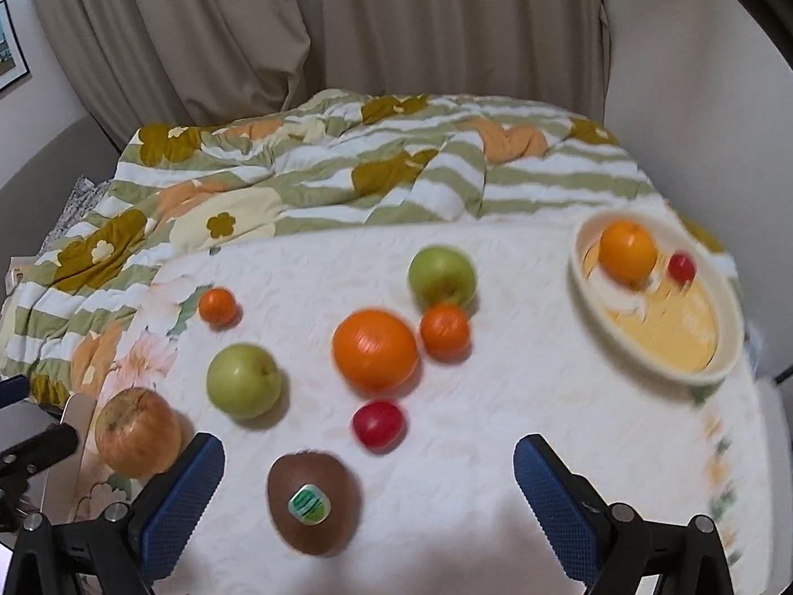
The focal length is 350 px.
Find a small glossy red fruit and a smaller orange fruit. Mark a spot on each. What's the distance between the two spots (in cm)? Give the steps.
Small glossy red fruit: at (378, 425), depth ≈ 20.6 cm
Smaller orange fruit: at (445, 332), depth ≈ 22.6 cm
Difference across the image ≈ 7.3 cm
Depth difference = 22.6 - 20.6 = 2.0 cm
Distance = √(difference across the image² + depth difference²) = √(7.3² + 2.0²) = 7.6 cm
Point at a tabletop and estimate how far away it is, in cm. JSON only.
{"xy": [478, 547], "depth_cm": 17.2}
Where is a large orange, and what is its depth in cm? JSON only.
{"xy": [375, 348], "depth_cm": 21.3}
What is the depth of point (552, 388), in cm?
21.8
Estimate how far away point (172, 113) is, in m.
1.040
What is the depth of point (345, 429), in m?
0.230
